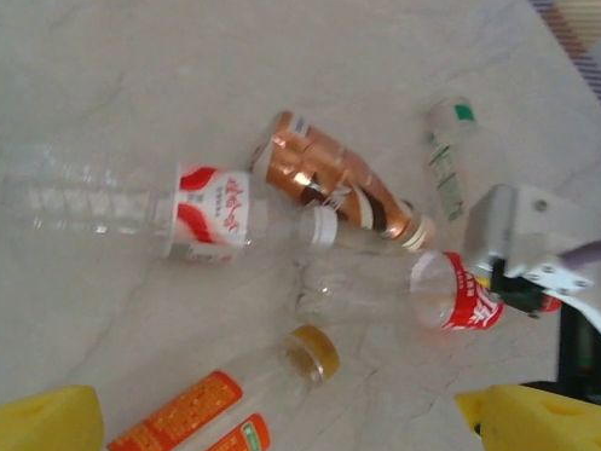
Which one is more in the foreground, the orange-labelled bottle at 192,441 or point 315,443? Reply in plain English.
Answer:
Between the orange-labelled bottle at 192,441 and point 315,443, the one closer to the camera is the orange-labelled bottle at 192,441.
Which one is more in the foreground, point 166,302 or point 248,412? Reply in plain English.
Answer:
Between point 166,302 and point 248,412, the one closer to the camera is point 248,412.
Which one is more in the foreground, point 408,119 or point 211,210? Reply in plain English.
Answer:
Between point 408,119 and point 211,210, the one closer to the camera is point 211,210.
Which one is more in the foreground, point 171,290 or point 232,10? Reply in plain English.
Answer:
Between point 171,290 and point 232,10, the one closer to the camera is point 171,290.
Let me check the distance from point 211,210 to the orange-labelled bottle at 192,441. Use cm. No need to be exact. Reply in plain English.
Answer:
The vector from point 211,210 to the orange-labelled bottle at 192,441 has a length of 14 cm.
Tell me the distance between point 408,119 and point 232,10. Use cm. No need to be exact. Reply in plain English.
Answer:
The estimated distance from point 232,10 to point 408,119 is 20 cm.
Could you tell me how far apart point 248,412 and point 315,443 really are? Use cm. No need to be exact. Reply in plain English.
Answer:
The segment joining point 248,412 and point 315,443 has a length of 9 cm.
